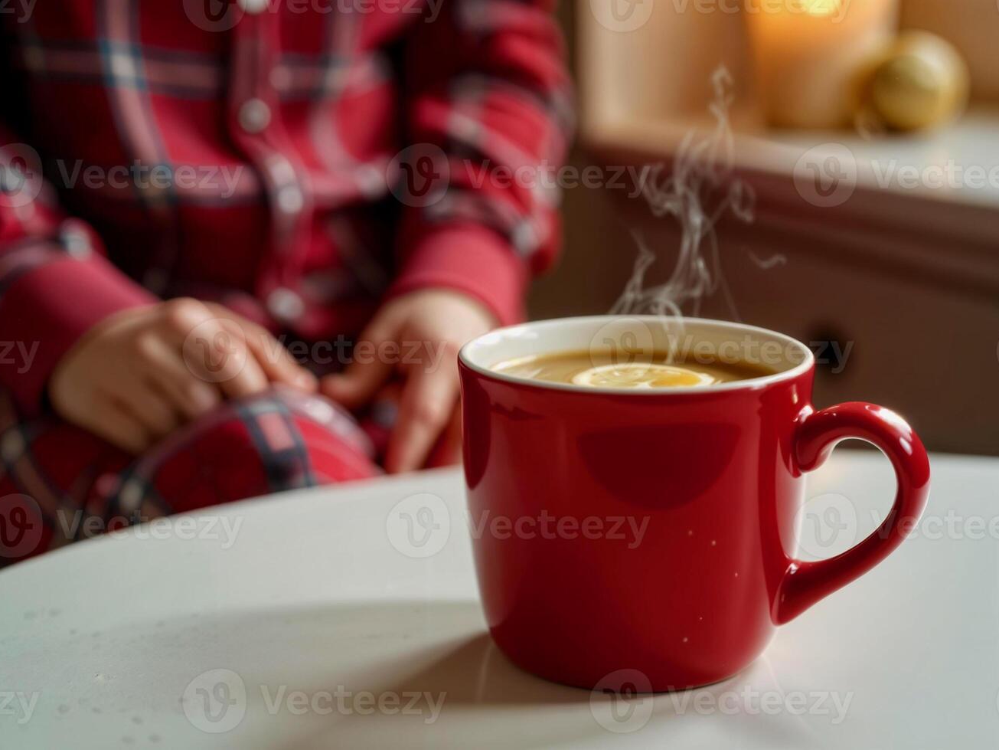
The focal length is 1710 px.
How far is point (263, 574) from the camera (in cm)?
49.1
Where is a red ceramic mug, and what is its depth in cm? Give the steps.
Location: (654, 502)
Endpoints: (473, 519), (928, 478)
Apparent size = √((928 - 473)² + (519 - 478)²) = 457 px
Physical size ≈ 11.6 cm
Depth = focal length · physical size / apparent size = 1710 · 11.6 / 457 = 43.4 cm
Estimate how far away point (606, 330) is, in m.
0.479
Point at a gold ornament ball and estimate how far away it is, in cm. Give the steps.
Location: (919, 83)
Endpoints: (883, 119), (954, 47)
Apparent size = √((954 - 883)² + (119 - 47)²) = 101 px
Physical size ≈ 5.7 cm
Depth = focal length · physical size / apparent size = 1710 · 5.7 / 101 = 96.5 cm
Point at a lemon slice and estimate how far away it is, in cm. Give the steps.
Location: (641, 376)
Endpoints: (573, 375), (715, 378)
Apparent size = √((715 - 573)² + (378 - 375)²) = 142 px
Physical size ≈ 3.8 cm
Depth = focal length · physical size / apparent size = 1710 · 3.8 / 142 = 45.8 cm
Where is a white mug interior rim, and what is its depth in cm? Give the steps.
Location: (593, 325)
Endpoints: (463, 349), (812, 356)
Apparent size = √((812 - 463)² + (356 - 349)²) = 349 px
Physical size ≈ 9.7 cm
Depth = focal length · physical size / apparent size = 1710 · 9.7 / 349 = 47.5 cm
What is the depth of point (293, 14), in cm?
76.3
